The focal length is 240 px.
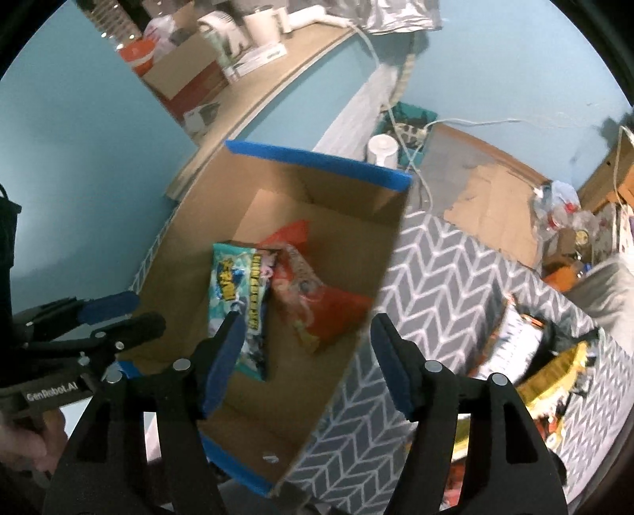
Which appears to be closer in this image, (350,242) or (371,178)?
(371,178)

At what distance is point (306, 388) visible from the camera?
24.7 centimetres

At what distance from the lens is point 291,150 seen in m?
0.225

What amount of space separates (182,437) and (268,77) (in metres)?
0.579

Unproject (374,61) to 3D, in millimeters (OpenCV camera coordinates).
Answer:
(272, -782, 723)

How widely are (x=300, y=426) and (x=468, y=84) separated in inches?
51.22

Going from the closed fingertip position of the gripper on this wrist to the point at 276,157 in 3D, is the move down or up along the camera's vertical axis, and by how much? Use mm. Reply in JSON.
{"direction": "up", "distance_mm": 142}

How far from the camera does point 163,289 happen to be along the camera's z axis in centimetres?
25.0

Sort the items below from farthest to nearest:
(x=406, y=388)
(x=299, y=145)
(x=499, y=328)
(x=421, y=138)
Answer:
(x=421, y=138) > (x=299, y=145) > (x=499, y=328) > (x=406, y=388)

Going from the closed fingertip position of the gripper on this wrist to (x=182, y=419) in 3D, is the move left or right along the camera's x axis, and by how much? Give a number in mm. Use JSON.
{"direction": "left", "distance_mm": 36}

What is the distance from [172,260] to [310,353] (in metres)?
0.190

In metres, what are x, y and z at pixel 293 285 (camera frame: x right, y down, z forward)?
(-0.014, 0.031, 0.257)

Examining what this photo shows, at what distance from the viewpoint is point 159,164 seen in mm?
331

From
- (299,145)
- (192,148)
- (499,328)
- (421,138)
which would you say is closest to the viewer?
(499,328)

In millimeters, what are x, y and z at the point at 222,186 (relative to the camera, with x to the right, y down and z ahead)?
(-106, -87, 285)

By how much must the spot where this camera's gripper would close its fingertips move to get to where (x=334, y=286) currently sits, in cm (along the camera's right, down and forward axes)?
(3.1, -0.2, 14.8)

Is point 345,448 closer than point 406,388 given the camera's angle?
No

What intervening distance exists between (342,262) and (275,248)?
0.080 meters

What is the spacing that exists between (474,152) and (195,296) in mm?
1385

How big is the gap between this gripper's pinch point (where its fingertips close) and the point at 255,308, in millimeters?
147

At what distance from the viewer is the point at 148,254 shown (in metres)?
0.380

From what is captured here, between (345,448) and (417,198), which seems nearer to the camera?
(345,448)

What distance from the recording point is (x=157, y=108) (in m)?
0.273

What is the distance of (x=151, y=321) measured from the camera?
0.130 m

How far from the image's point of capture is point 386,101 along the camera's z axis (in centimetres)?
93.4

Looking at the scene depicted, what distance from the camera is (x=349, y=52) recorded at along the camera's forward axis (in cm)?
57.4

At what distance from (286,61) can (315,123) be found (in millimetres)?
226
